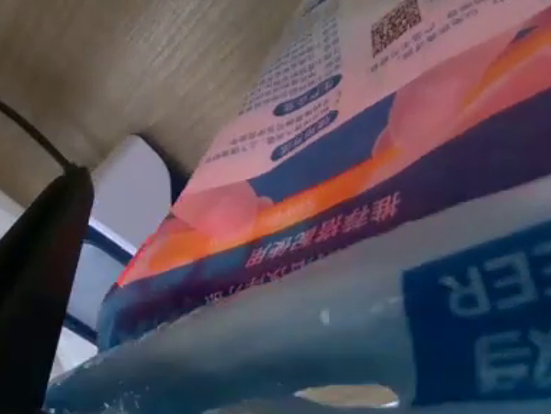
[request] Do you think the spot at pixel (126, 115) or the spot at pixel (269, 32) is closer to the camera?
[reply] Going with the spot at pixel (269, 32).
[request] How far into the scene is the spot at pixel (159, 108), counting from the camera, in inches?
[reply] It's roughly 9 inches from the lens.
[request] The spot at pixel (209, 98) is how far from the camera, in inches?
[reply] 9 inches or so.
